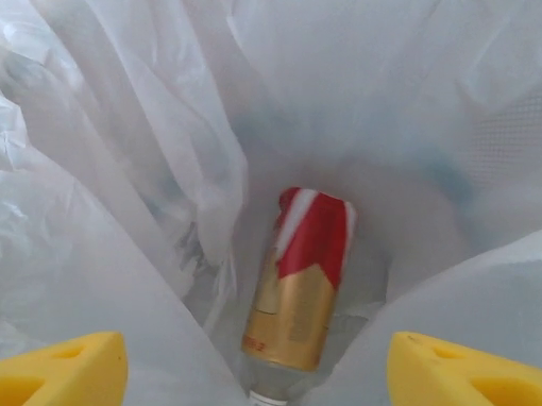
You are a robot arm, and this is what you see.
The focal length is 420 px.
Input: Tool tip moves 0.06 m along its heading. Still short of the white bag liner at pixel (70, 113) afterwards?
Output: yes
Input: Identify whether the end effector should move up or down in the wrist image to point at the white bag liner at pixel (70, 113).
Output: up
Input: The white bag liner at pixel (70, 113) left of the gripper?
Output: yes
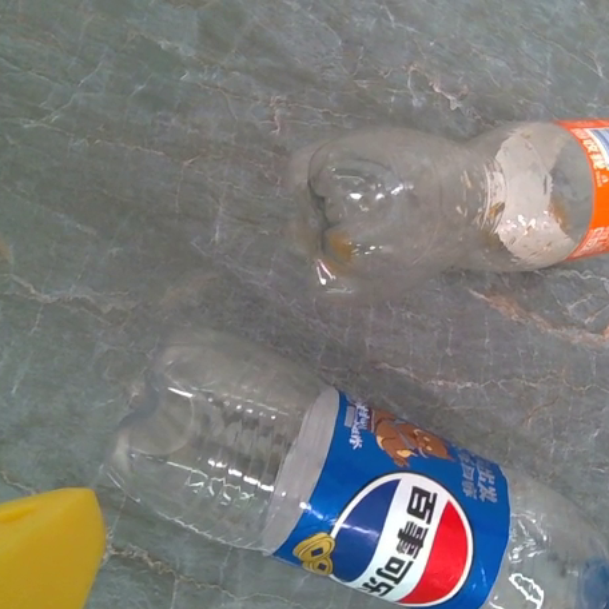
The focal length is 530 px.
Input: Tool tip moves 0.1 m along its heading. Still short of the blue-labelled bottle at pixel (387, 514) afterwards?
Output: no
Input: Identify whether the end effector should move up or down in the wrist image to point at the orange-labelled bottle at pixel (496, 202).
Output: up
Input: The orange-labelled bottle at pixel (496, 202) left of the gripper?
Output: no
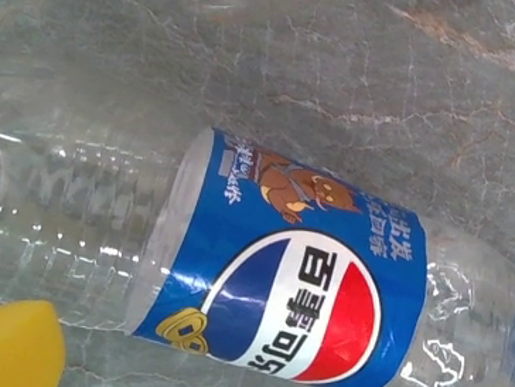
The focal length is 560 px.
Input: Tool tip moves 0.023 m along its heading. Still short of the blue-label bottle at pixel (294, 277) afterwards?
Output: yes
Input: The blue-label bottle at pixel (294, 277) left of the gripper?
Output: yes
